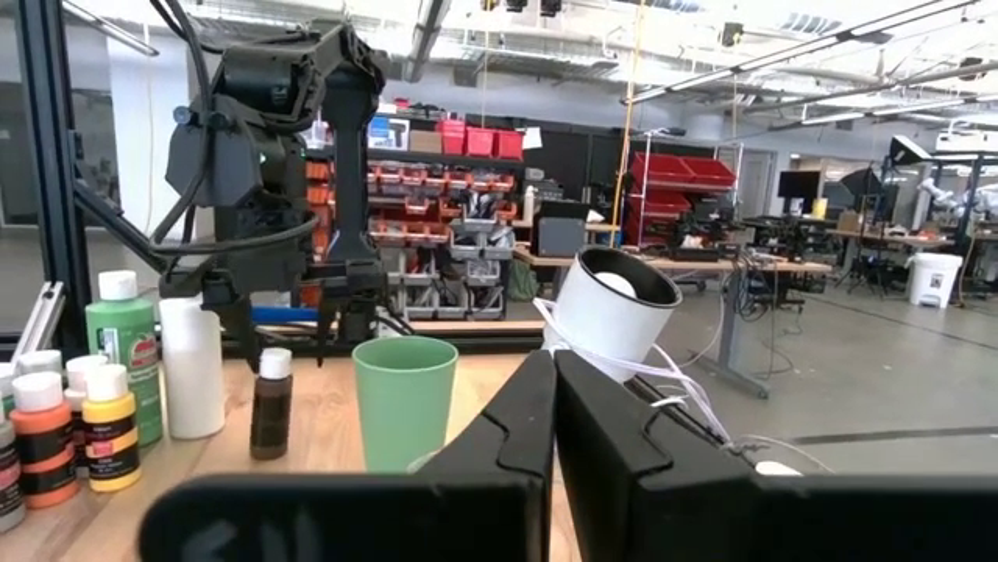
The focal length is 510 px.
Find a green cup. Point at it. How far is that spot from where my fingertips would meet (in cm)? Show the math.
Where the fingertips would meet: pixel (551, 372), depth ≈ 10.9 cm
Green cup: pixel (393, 353), depth ≈ 44.9 cm
Forward = object depth - fingertip depth = 44.9 - 10.9 = 34.0 cm
Right of the fingertips ≈ -10.6 cm
Down from the fingertips ≈ 4.2 cm
Total distance = √(forward² + right² + down²) = √(34.0² + (-10.6)² + 4.2²) = 35.9 cm
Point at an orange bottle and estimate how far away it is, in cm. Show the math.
Location: (39, 416)
Edges: (33, 373), (54, 504)
Size in pixels = √((54 - 33)² + (504 - 373)²) = 133 px
Real size ≈ 10.3 cm
Depth = focal length × real size / size in pixels = 510 × 10.3 / 133 = 39.5 cm
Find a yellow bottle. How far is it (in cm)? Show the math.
Location: (109, 405)
Edges: (105, 366), (116, 491)
Size in pixels = √((116 - 105)² + (491 - 366)²) = 125 px
Real size ≈ 10.3 cm
Depth = focal length × real size / size in pixels = 510 × 10.3 / 125 = 42.0 cm
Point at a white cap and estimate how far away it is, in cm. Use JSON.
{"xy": [39, 384], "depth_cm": 37.8}
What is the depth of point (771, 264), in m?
2.56
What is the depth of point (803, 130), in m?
5.09
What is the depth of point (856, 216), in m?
5.03
